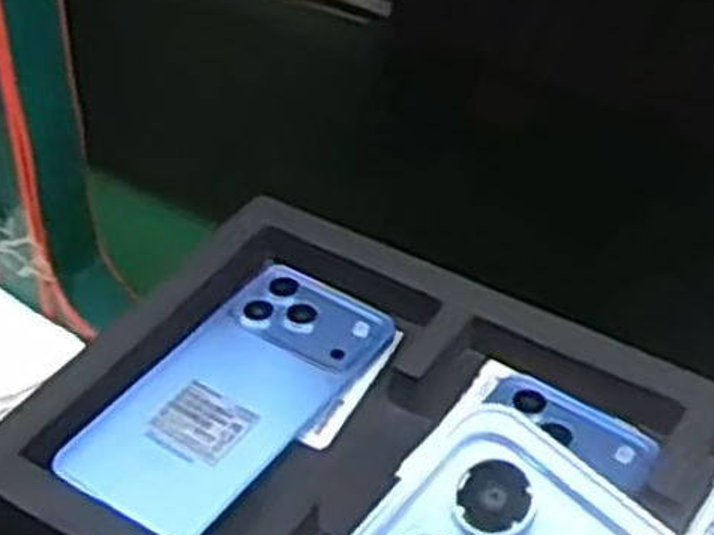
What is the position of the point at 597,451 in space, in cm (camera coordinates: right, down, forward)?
(10.1, 7.9, 49.0)

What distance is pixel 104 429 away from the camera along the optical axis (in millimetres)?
480

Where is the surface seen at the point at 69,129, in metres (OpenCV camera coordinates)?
(-0.146, -0.070, 0.572)

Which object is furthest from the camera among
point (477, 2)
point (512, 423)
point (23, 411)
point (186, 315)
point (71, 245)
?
point (477, 2)

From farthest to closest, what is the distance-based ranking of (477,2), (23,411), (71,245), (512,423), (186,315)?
1. (477,2)
2. (71,245)
3. (186,315)
4. (23,411)
5. (512,423)

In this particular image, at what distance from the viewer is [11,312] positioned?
0.639 meters

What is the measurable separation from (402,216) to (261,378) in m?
0.370

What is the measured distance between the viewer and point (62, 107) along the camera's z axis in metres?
0.562

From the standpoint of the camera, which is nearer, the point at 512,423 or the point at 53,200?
the point at 512,423

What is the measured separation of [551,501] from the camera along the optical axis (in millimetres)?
221

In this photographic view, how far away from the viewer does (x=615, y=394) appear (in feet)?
1.755

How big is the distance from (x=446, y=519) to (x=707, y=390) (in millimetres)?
344

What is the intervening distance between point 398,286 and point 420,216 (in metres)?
0.307

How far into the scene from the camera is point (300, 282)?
21.93 inches

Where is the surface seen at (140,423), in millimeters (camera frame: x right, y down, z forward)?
(-94, 68, 485)

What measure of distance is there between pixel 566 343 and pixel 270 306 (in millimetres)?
140

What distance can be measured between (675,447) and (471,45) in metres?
0.428

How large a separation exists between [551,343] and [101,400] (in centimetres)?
21.1

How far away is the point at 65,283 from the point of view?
60.6 centimetres

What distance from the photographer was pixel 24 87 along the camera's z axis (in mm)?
534

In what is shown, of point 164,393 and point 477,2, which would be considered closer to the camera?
point 164,393

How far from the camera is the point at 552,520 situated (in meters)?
0.219

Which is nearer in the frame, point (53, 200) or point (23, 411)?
point (23, 411)
